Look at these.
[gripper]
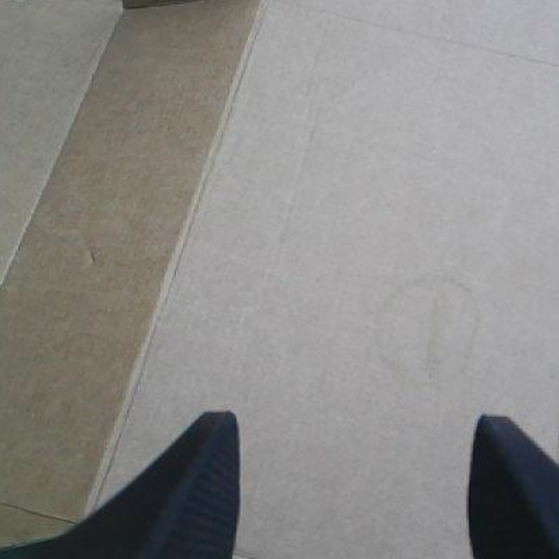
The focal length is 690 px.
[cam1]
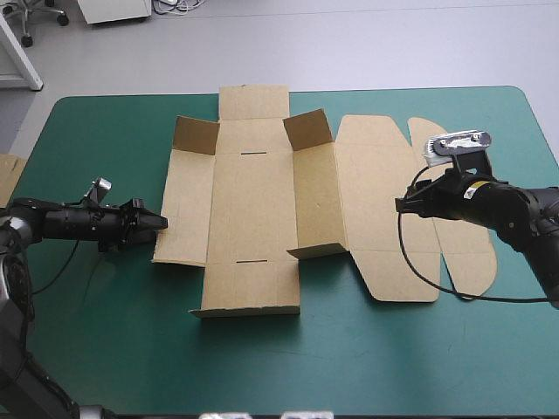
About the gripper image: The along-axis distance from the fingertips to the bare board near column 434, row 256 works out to 21.4 centimetres.
